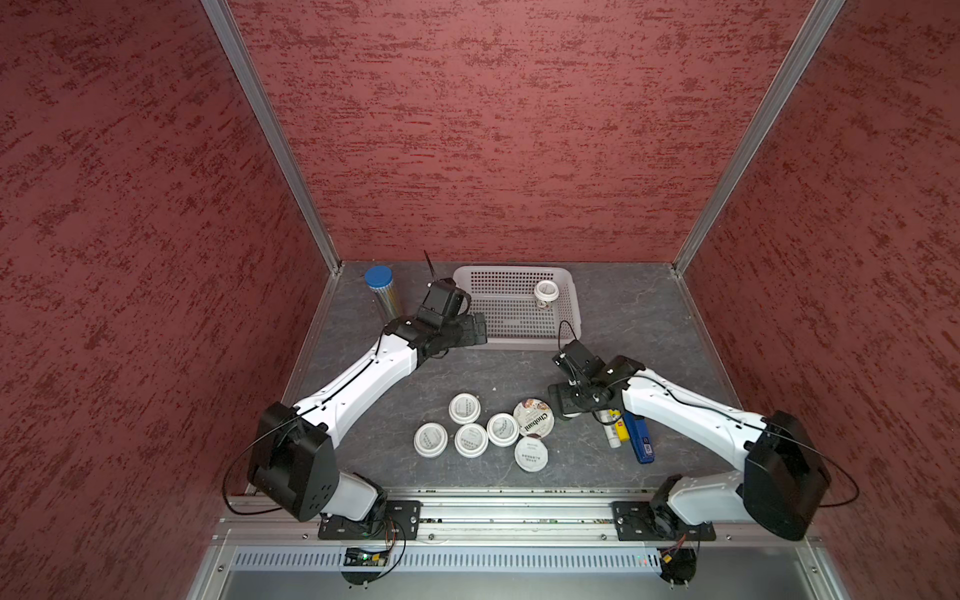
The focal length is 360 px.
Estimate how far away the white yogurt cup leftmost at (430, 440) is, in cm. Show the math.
Edges: (414, 431), (447, 448)
Actual size ≈ 8.1 cm
Size in the image = √((447 − 414)² + (448 − 431)²) = 37 px
Depth = focal length × actual size / size in the image = 360 × 8.1 / 37 = 78.8 cm
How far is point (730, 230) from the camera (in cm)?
103.1
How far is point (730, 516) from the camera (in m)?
0.539
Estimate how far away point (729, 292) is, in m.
1.032
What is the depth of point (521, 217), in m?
1.126
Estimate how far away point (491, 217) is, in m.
1.126
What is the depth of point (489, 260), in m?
1.258
